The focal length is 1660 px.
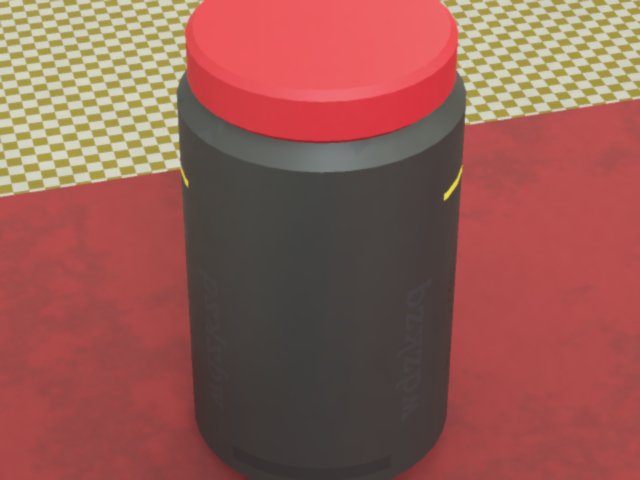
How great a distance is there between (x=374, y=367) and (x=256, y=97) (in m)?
0.086

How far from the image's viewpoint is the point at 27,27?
2503 millimetres

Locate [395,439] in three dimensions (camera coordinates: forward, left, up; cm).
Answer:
(46.1, -2.1, -5.5)

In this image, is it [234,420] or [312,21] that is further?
[234,420]

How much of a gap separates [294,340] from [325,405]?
2.4 cm

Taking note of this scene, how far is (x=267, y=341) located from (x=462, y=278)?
0.134 m

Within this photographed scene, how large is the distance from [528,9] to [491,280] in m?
2.048

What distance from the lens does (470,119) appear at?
2294mm

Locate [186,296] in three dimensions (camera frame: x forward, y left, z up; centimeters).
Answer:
(54.6, 4.4, -1.9)

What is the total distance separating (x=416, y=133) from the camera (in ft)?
1.342

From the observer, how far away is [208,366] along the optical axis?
0.459m

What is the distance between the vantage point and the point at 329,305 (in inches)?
16.74

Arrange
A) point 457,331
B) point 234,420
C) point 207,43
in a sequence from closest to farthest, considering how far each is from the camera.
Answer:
1. point 207,43
2. point 234,420
3. point 457,331

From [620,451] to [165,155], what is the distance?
5.797ft

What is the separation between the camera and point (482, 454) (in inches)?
19.12

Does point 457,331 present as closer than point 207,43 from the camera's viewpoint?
No

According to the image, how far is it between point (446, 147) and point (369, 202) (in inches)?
1.00

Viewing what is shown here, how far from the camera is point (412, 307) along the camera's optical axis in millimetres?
436

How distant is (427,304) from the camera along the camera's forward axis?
0.441 metres

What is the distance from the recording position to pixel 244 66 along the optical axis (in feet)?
1.318

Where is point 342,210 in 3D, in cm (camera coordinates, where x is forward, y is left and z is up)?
(40.8, -0.6, 0.7)

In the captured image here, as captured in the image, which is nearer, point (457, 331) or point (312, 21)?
point (312, 21)

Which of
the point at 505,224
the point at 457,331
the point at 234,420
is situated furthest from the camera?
the point at 505,224
